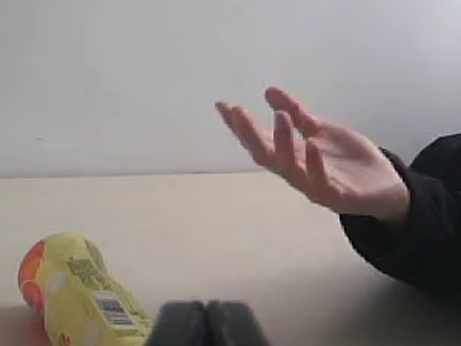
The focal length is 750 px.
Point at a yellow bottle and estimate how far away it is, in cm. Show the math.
Position in the image: (96, 326)
Opposite edges: (49, 337), (130, 293)
Apparent size = √((130 − 49)² + (337 − 293)²) = 92 px
Real size ≈ 6.0 cm
Distance from the camera = focal length × real size ÷ apparent size = 750 × 6.0 ÷ 92 = 48.9 cm
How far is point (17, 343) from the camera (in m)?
0.526
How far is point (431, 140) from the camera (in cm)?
128.8
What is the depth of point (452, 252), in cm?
65.2
